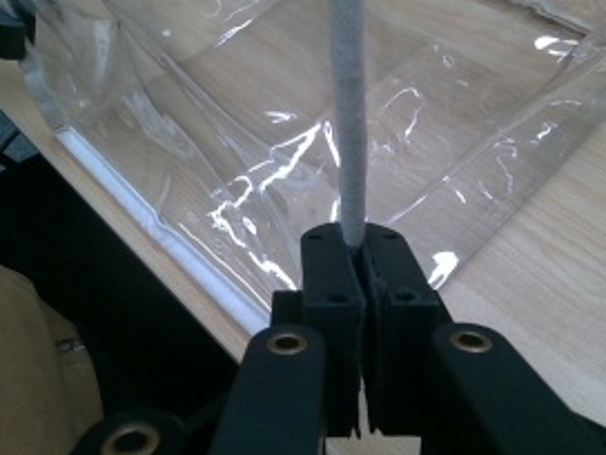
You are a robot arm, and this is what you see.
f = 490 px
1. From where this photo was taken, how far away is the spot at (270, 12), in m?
0.302
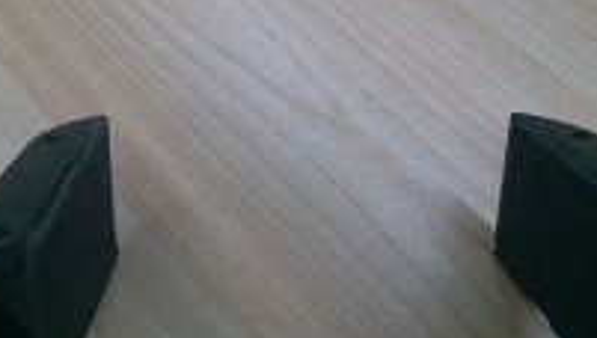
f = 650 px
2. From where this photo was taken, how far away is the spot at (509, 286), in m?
0.107
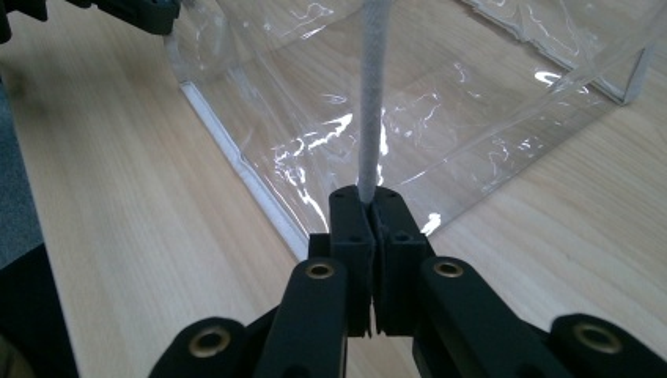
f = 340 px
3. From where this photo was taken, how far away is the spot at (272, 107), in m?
0.249
